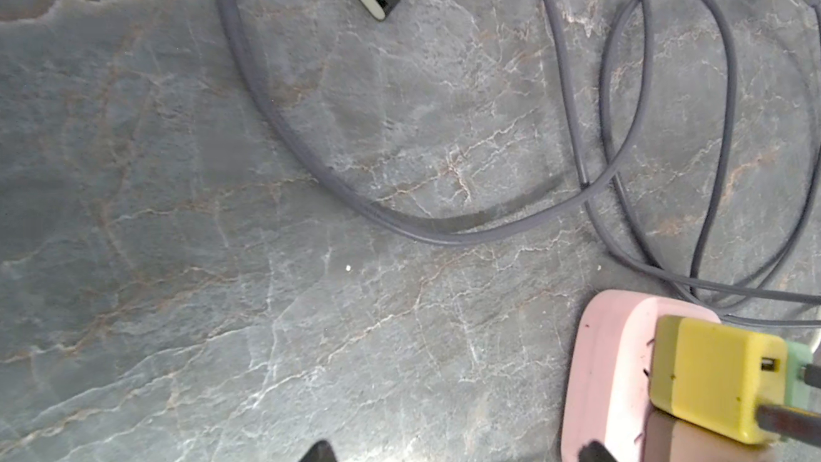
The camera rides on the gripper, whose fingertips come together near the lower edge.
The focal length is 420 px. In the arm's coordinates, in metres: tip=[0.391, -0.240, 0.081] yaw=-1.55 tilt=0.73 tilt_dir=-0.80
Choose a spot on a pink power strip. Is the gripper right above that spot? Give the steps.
Pink power strip: at (607, 404)
Spot straight below the gripper: (352, 363)
Offset right in the image ≈ 0.113 m
Offset up in the image ≈ -0.031 m
Image right, in the arm's axes = (cos(yaw), sin(yaw)) = (cos(-1.55), sin(-1.55)) = (0.021, -1.000)
Image up, in the arm's axes = (-sin(yaw), cos(yaw)) = (1.000, 0.021)
Move = offset right · image right + offset up · image up = 0.113 · (0.021, -1.000) + (-0.031) · (1.000, 0.021) = (-0.029, -0.114) m
Target = tip + move = (0.391, -0.240) + (-0.029, -0.114) = (0.362, -0.354) m
Length of the move = √((-0.029)² + (-0.114)²) = 0.118 m
Lined up (within 0.02 m)? 0.118 ≥ 0.02, so no
